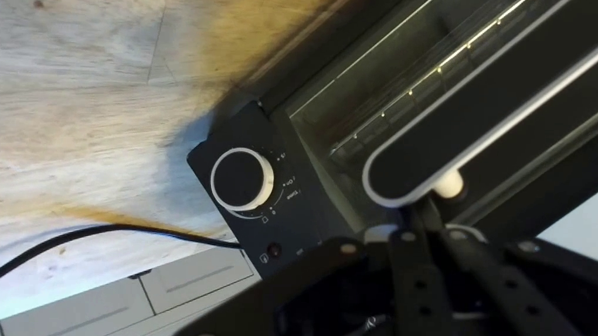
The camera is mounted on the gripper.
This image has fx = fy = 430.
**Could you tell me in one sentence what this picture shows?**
A close, tilted view shows a black appliance with a round dial, resembling a toaster oven, on a wooden surface, with dark gripper parts at the lower right.

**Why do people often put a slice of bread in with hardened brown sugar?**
The sugar takes up moisture from the bread and becomes soft again.

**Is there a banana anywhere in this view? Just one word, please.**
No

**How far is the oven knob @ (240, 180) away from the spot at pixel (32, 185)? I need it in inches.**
5

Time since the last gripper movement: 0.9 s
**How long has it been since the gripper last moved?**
It has been 0.9 s since the gripper last moved.

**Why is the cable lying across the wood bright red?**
The cable isn't red; it is black.

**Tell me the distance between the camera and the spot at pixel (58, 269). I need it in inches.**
16

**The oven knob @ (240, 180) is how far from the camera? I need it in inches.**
11

